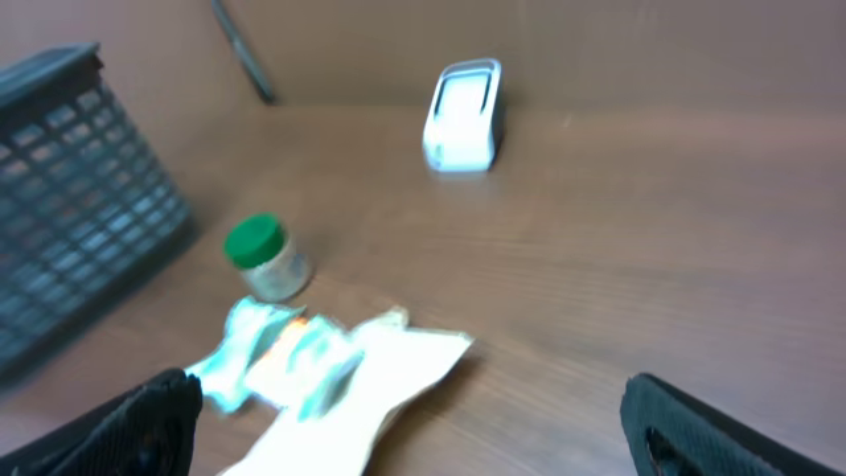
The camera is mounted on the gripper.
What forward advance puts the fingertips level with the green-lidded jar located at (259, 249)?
Close to 32.4 cm.
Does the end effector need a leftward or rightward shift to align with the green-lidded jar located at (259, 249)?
Hmm, left.
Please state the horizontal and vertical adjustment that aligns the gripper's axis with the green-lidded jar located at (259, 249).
It's 16.7 cm left and 12.5 cm down in the gripper's frame.
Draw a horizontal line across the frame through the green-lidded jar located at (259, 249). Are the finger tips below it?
Yes.
